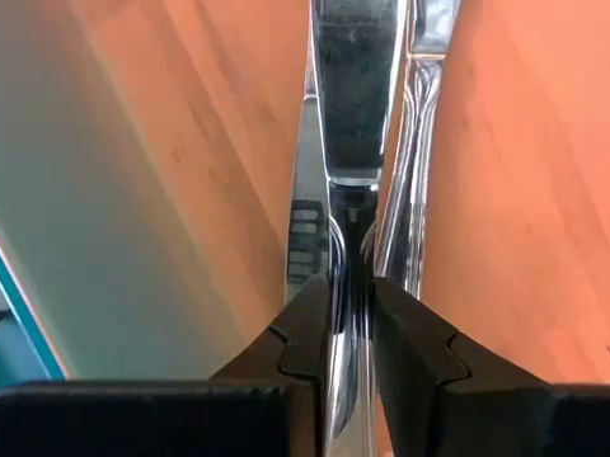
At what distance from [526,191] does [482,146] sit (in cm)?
2.0

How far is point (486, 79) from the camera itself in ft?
0.419

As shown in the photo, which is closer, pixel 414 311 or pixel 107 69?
pixel 414 311

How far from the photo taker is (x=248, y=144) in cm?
14.6

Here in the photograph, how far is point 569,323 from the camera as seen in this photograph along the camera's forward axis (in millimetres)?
131

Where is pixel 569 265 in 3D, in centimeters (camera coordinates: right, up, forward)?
(8.5, -1.2, 12.9)

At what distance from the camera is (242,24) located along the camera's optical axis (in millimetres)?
141

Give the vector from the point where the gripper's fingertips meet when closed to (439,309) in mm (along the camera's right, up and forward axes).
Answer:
(33, -8, 30)

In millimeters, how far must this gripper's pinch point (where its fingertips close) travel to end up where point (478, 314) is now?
55

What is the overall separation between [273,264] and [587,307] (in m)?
0.105

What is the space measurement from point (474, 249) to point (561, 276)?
0.028 metres

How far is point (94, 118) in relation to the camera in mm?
152

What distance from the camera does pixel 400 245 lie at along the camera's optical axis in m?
0.126

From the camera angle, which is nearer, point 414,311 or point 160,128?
point 414,311

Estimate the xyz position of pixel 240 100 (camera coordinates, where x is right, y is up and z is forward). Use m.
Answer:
(-0.022, 0.045, 0.144)

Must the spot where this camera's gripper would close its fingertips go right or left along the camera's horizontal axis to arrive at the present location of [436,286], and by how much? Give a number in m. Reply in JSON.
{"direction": "right", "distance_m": 0.032}

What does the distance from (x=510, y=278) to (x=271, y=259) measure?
82 millimetres

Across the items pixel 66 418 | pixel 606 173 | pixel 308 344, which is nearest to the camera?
pixel 66 418

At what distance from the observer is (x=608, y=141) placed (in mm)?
122

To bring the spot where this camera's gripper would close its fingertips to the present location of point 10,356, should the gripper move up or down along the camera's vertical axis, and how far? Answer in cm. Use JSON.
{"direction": "down", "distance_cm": 3.7}

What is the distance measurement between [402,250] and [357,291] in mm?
28

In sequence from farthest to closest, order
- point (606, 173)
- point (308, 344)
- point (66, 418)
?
1. point (606, 173)
2. point (308, 344)
3. point (66, 418)

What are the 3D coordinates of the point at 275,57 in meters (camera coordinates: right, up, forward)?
(-0.010, 0.058, 0.140)

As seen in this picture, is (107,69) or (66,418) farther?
(107,69)

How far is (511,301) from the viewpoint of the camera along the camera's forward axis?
0.135 m

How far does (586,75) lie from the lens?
0.121 metres
